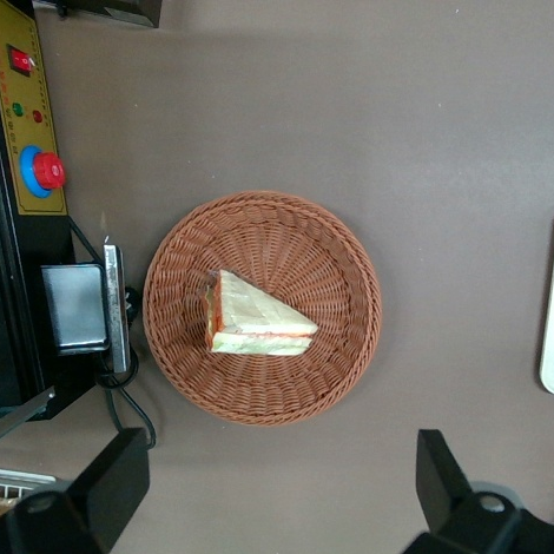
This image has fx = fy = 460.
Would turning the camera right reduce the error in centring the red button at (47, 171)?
no
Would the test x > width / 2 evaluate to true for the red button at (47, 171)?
no
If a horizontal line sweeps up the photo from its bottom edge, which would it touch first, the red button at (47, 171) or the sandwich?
the sandwich
